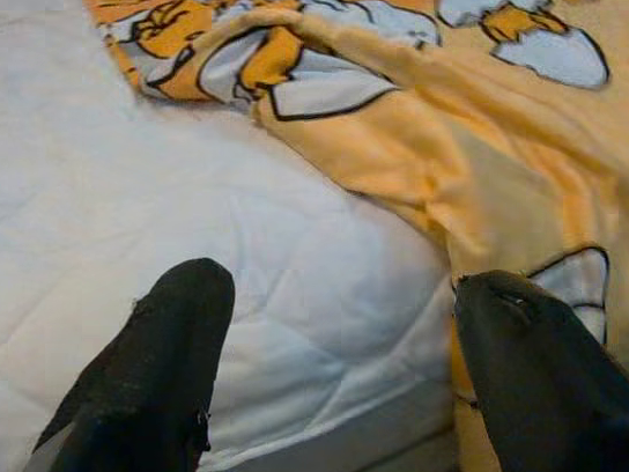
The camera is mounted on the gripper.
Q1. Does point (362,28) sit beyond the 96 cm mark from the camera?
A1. no

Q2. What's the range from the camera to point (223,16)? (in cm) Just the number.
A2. 56.9

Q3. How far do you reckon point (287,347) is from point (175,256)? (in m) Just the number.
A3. 0.110

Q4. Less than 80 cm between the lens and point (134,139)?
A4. yes

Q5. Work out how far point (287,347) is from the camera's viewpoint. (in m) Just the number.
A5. 0.348

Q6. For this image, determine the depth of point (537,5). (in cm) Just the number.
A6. 60.9

